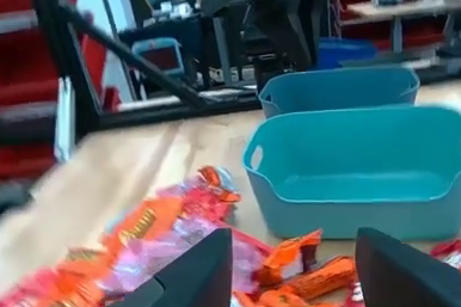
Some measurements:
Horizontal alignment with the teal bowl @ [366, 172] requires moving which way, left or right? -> Right.
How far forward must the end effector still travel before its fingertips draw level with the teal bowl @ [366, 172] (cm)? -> 32.2 centimetres.
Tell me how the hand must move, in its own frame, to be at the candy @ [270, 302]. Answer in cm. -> Left 0.4 centimetres, down 12.0 centimetres and forward 12.3 centimetres.
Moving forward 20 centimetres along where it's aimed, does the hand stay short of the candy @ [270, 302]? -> No.
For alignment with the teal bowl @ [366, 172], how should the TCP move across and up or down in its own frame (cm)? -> Right 11.0 centimetres and down 9.7 centimetres.
